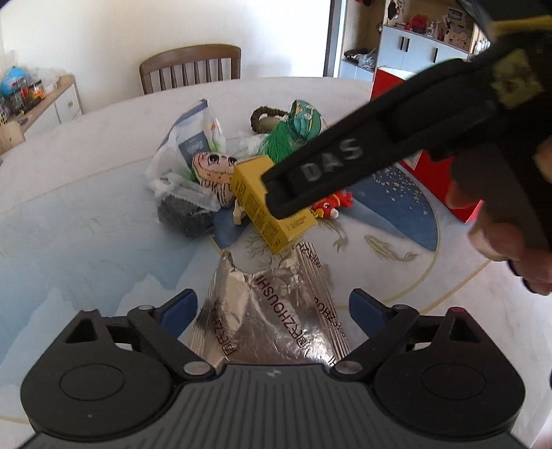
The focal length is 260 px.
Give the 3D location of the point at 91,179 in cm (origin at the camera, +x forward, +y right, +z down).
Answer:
(27.1, -23.4, -6.5)

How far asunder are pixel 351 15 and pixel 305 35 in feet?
6.57

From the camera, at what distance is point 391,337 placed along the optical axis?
72 millimetres

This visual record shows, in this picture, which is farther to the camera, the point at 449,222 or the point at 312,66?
the point at 312,66

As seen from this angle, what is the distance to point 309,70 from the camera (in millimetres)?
1250

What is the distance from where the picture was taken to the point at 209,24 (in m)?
0.87

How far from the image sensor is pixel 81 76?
0.76 meters

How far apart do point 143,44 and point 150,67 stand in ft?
0.52

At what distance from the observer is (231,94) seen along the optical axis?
46.3 centimetres

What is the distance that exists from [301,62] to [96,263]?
1413 millimetres

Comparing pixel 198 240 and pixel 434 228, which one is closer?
pixel 198 240

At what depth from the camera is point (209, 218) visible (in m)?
0.21

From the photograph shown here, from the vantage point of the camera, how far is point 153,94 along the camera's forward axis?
48.4 cm

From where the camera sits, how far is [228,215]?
0.766ft

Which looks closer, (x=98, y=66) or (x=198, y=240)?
(x=198, y=240)

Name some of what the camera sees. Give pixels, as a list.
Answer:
- crinkled foil bag [268,320]

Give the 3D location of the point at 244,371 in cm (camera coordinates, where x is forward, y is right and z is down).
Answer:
(5.9, -0.7, 3.6)

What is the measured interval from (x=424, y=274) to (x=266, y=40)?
4.261 ft
